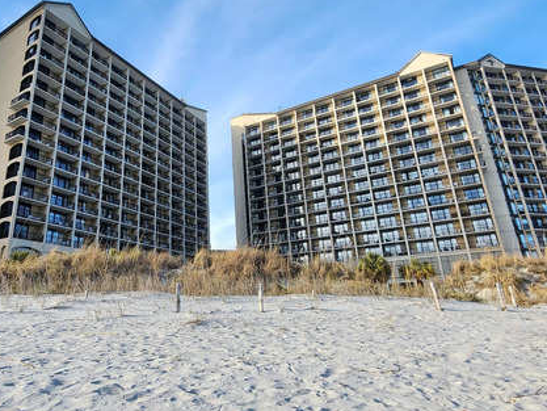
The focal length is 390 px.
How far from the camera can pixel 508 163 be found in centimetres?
5837

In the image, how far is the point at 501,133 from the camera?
198 ft

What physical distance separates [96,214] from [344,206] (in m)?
36.6

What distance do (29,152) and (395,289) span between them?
3919 cm

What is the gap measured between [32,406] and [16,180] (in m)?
40.6

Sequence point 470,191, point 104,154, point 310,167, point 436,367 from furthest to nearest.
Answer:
point 310,167 > point 470,191 > point 104,154 > point 436,367

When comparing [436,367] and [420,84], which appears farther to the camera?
[420,84]

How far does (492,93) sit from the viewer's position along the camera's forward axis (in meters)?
63.2

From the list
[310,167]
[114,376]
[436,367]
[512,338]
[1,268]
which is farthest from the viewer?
[310,167]

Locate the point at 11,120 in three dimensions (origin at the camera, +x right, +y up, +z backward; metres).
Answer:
(-29.62, 9.65, -38.65)

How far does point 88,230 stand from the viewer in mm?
41413

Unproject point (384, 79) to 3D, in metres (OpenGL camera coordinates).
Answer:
(16.79, 20.13, -64.42)

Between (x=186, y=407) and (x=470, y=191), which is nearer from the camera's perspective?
(x=186, y=407)

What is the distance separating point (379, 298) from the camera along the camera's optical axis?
14257 mm

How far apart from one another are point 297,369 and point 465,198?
182 ft

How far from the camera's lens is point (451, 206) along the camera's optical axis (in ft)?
181

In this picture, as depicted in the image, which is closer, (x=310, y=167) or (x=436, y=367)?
(x=436, y=367)

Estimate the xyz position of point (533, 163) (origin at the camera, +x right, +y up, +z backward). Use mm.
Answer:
(35220, 6102, -60941)

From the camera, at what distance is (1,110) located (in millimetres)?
40281

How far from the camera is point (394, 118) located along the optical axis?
61.8 meters

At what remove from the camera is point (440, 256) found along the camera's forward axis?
5332 cm

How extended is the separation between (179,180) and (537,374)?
5980 centimetres

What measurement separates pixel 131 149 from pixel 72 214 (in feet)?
53.7
